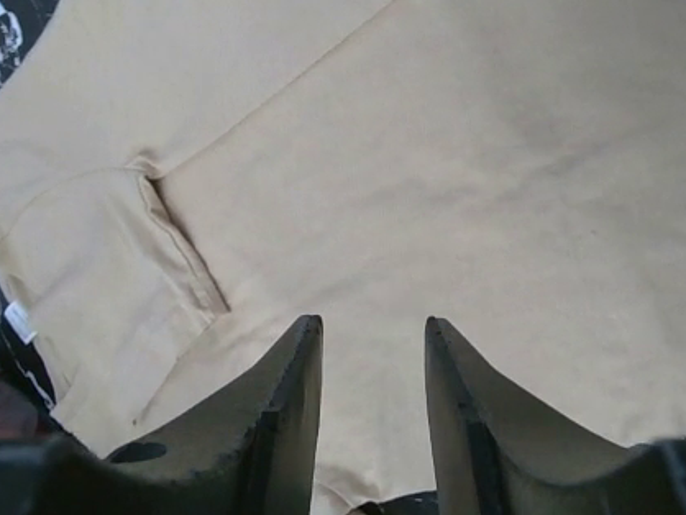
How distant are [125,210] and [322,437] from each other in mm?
179

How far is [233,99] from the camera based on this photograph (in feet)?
1.048

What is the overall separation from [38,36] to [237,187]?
173 millimetres

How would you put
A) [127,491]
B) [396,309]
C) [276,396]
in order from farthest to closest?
[396,309]
[276,396]
[127,491]

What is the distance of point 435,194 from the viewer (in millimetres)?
274

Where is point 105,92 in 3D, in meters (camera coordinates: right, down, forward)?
(-0.136, -0.095, 0.376)

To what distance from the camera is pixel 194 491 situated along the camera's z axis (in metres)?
0.050

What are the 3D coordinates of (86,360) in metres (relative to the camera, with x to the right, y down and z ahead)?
(-0.191, 0.076, 0.488)

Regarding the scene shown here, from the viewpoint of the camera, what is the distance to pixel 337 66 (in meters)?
0.280

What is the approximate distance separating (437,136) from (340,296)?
3.96 inches

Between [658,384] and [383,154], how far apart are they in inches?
5.81

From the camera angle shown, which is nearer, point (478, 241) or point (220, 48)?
point (478, 241)

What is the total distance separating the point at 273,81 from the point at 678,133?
177mm

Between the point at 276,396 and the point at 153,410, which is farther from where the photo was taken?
the point at 153,410

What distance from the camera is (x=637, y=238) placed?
0.232m

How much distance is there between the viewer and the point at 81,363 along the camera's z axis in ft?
1.630

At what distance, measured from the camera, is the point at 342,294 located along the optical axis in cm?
32.5

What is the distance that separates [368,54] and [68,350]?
353 mm

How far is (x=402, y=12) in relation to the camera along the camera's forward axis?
0.836ft

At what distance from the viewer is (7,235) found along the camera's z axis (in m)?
0.487

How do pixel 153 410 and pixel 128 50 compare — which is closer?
pixel 128 50

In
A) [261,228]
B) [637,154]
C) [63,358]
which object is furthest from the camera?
[63,358]

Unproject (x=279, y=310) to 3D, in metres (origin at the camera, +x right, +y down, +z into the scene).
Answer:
(-0.034, 0.029, 0.353)
